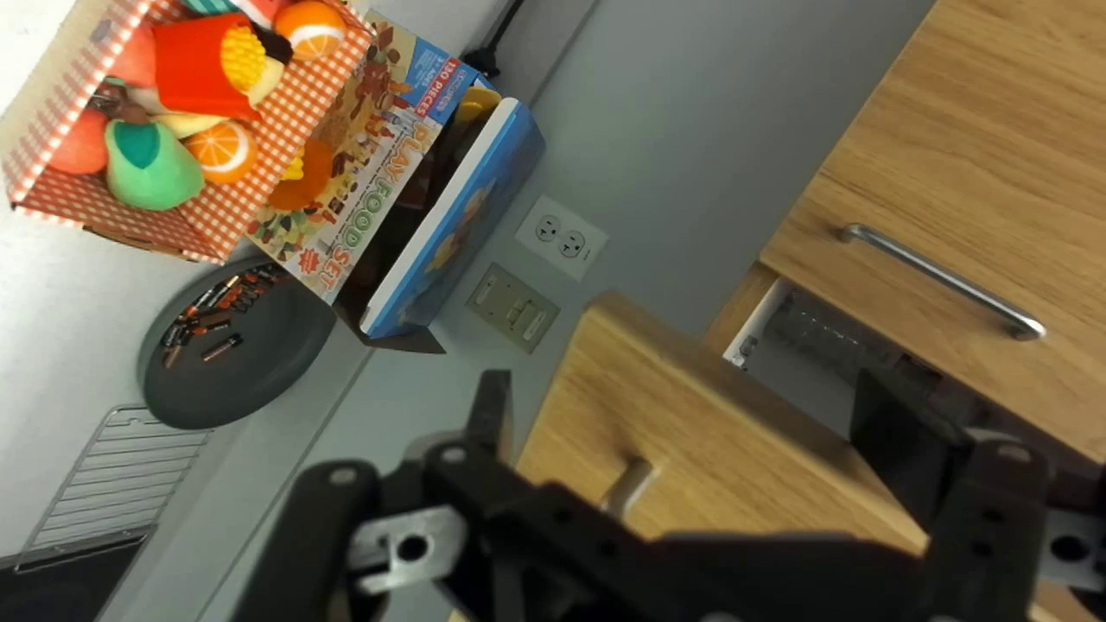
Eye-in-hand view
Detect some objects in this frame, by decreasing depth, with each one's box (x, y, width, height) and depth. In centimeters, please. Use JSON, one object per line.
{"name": "dark gray round plate", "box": [138, 257, 197, 172], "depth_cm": 84.3}
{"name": "beige wall plate", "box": [466, 263, 94, 90], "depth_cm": 83.3}
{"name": "white electrical outlet", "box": [515, 195, 93, 86], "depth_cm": 82.9}
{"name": "metal wire rack", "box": [15, 405, 197, 167], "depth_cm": 79.3}
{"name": "toy orange slice", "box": [269, 138, 65, 74], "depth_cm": 67.3}
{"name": "play food set box", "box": [246, 13, 298, 327], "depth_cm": 64.5}
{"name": "red checkered box", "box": [0, 0, 372, 263], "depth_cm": 58.6}
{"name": "toy orange slice", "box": [184, 121, 73, 62], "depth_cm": 55.9}
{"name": "play food set box", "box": [0, 0, 375, 263], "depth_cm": 51.5}
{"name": "wooden drawer", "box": [760, 0, 346, 461], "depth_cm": 35.2}

